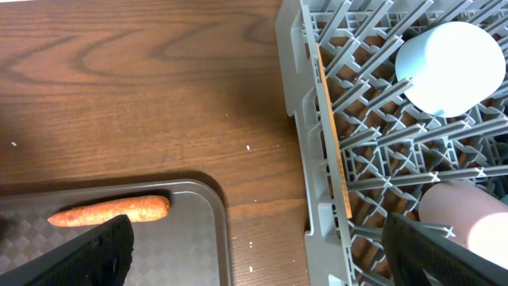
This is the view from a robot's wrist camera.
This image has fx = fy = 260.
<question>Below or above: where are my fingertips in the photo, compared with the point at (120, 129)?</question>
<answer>Below</answer>
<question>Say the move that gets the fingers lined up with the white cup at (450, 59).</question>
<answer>Right by 222 mm; up by 36 mm</answer>
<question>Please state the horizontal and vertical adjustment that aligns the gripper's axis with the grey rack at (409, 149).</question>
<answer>Right by 213 mm; down by 83 mm</answer>
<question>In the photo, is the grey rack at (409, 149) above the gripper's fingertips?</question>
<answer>Yes</answer>
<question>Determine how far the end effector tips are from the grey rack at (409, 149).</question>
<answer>Approximately 332 mm</answer>
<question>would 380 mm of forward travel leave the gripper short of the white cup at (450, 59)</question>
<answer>No</answer>
